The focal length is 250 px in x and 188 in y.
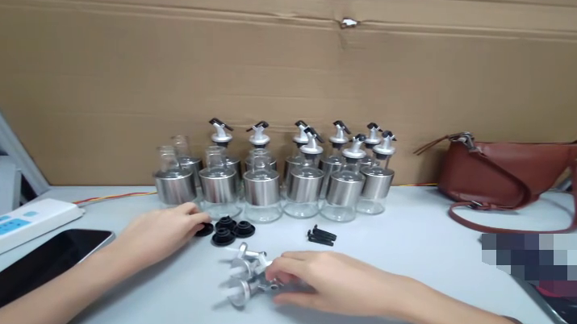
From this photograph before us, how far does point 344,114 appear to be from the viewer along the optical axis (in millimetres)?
474

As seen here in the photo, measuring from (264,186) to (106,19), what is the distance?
0.382 m

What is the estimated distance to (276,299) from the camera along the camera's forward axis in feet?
0.772

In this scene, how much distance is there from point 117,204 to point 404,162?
1.828ft

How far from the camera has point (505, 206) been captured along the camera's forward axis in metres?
0.455

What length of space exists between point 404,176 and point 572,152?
0.275m

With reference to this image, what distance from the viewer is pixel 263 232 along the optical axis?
37.1 cm

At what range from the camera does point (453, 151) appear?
46.1 centimetres

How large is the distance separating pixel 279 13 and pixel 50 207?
50.4cm

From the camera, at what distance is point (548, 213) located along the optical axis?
0.465 metres

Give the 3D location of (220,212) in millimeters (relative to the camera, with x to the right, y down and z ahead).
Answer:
(-117, 117, 428)

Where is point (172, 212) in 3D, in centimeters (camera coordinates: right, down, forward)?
(-14.0, 8.2, 30.2)

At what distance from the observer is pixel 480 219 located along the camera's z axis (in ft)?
1.426

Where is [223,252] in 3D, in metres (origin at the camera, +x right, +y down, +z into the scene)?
(-0.087, 0.161, 0.324)

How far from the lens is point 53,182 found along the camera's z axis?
0.496 metres

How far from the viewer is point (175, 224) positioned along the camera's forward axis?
285 mm
